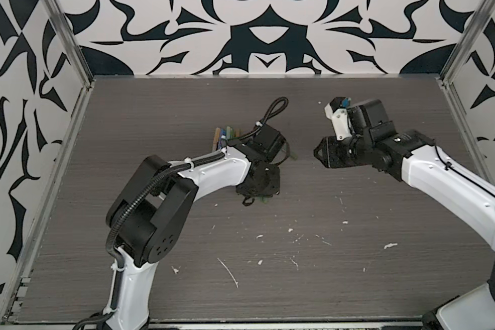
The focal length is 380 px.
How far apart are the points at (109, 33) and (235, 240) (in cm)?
73.0
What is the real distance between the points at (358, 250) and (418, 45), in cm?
69.4
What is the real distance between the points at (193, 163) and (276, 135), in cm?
26.1
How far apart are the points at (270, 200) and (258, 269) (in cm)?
17.0
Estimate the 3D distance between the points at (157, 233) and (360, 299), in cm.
52.6
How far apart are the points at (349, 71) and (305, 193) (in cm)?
51.3
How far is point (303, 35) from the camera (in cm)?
118.5
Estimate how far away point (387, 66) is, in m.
1.276
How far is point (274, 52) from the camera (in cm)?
120.2
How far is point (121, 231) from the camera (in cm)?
52.6
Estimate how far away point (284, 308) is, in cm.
80.4
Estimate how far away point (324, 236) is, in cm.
90.6
